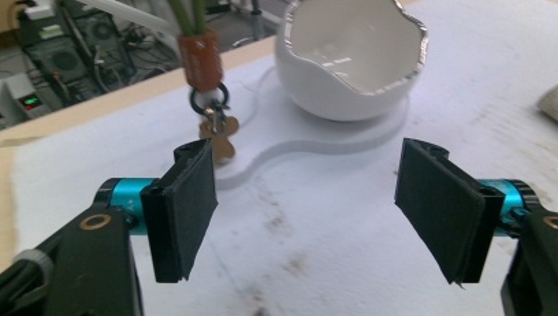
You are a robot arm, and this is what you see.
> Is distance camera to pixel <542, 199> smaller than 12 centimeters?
nope
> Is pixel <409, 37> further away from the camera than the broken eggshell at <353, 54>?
nope
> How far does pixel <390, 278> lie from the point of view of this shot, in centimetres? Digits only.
20.8
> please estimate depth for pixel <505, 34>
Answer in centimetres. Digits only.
42.9
